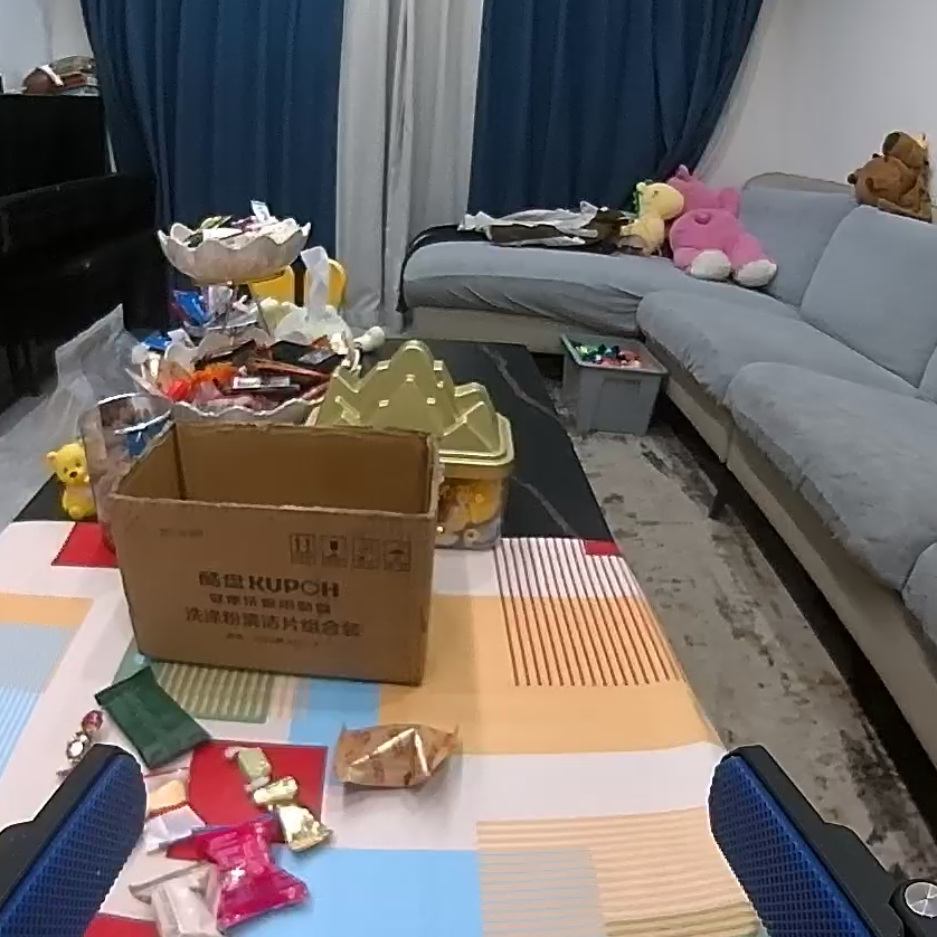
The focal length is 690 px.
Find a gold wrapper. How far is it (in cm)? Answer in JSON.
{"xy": [396, 755], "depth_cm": 43.4}
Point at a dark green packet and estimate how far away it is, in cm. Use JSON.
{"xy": [148, 715], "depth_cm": 47.4}
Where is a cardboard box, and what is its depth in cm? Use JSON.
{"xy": [272, 548], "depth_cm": 45.9}
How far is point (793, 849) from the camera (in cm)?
8.0
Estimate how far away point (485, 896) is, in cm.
37.9
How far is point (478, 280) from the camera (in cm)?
203.2
